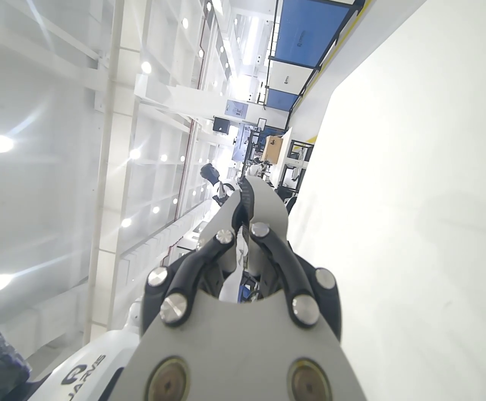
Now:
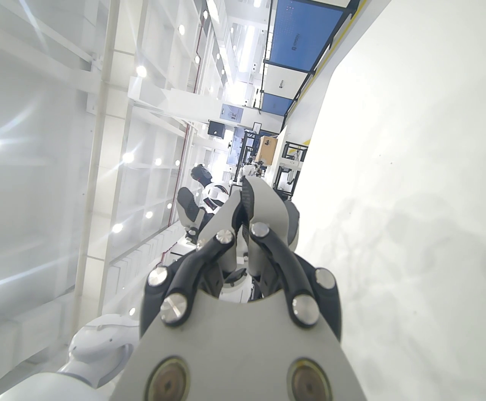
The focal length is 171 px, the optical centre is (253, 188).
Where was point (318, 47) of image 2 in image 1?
[324, 43]
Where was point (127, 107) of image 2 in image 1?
[134, 104]
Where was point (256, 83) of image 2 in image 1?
[261, 76]
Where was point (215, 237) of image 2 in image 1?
on the gripper
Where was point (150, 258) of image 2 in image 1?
[158, 252]
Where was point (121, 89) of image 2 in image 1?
[128, 86]
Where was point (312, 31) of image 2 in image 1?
[317, 27]
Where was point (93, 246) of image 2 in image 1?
[105, 239]
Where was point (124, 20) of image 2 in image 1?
[129, 16]
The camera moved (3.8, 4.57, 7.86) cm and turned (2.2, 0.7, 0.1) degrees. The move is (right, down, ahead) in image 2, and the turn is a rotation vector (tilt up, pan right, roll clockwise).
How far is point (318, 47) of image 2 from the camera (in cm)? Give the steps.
In image 1: (324, 43)
Lens distortion: small
With the camera's turn undone = (324, 43) rotated by (-2.2, -0.7, -0.1) degrees = (319, 54)
Parallax in y = 54 - 47 = 7 px, too small to triangulate
Depth ≈ 275.9 cm
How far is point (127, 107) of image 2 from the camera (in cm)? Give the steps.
In image 1: (134, 104)
Lens distortion: small
With the camera's turn undone = (134, 104) rotated by (-2.2, -0.7, -0.1) degrees = (133, 112)
Parallax in x = 133 - 127 = 6 px, too small to triangulate
Depth ≈ 267.9 cm
